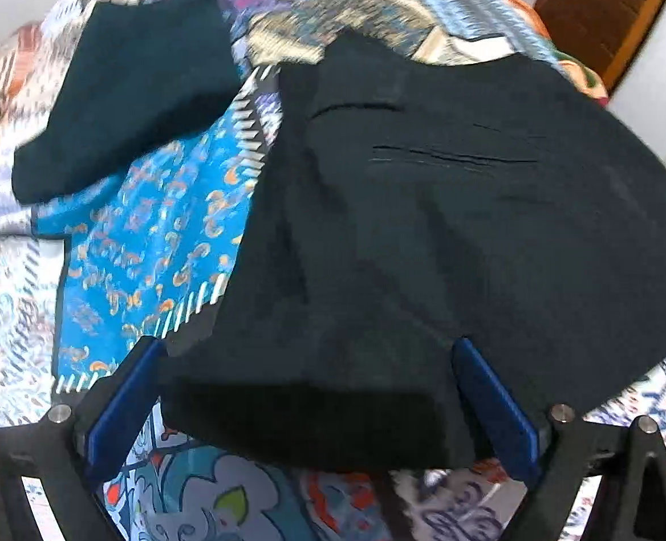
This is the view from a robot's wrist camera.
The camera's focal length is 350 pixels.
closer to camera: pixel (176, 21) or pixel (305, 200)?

pixel (305, 200)

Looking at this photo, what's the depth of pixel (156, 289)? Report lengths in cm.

20.4

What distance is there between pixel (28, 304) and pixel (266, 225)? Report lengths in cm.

23.2

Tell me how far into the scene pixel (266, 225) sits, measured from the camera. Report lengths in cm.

15.1

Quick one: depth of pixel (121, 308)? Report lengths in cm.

21.4

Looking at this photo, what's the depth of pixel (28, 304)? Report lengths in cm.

20.7

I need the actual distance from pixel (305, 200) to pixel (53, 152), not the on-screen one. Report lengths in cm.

28.0

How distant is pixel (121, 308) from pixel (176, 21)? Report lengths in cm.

33.8

